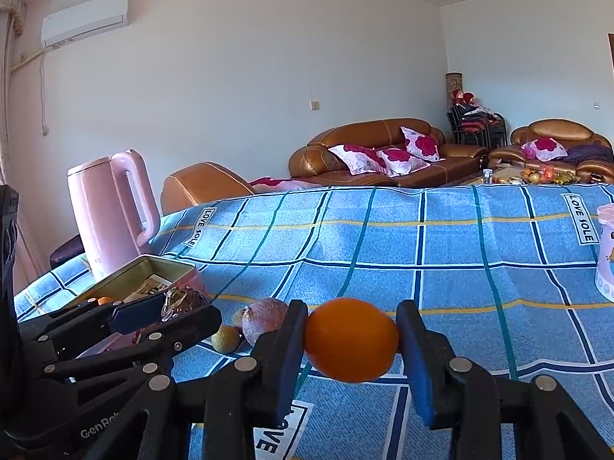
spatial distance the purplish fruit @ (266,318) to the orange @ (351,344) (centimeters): 13.5
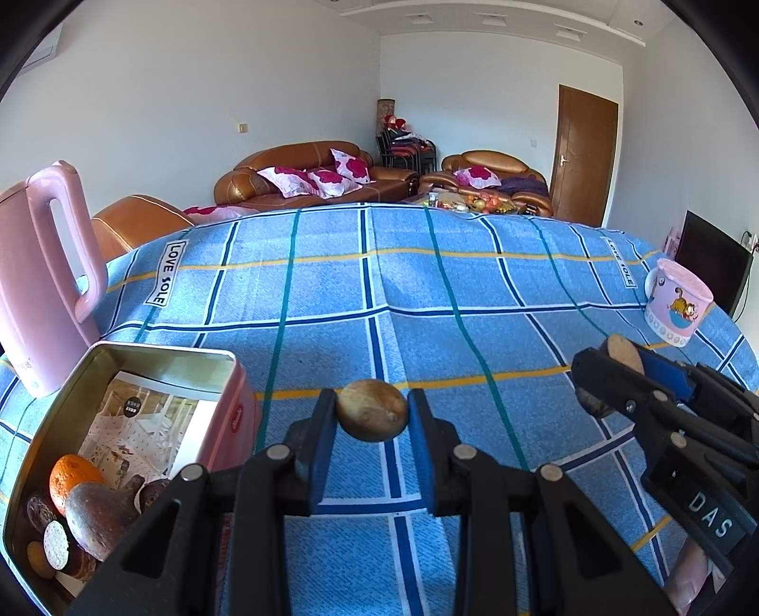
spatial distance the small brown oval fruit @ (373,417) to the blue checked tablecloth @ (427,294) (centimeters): 17.7
